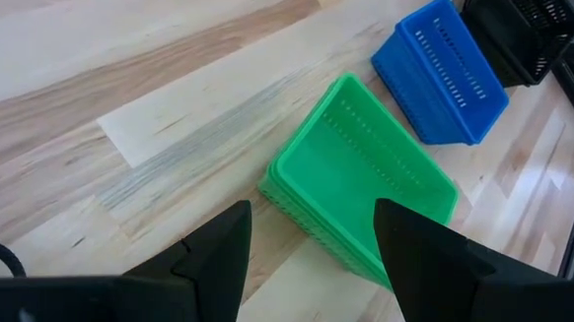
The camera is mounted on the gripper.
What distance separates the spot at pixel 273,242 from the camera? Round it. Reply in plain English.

Depth: 27 cm.

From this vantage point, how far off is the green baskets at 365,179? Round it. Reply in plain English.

Roughly 32 cm.

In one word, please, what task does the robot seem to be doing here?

Grasping

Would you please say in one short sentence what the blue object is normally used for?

It is normally used for holding and storing small items.

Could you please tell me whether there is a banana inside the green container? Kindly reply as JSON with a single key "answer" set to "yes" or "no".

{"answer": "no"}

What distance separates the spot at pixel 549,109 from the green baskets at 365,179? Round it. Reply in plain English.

Roughly 50 cm.

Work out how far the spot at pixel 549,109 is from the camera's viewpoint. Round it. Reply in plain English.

The spot at pixel 549,109 sits about 59 cm away.

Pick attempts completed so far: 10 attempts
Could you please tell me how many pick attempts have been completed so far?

10 attempts

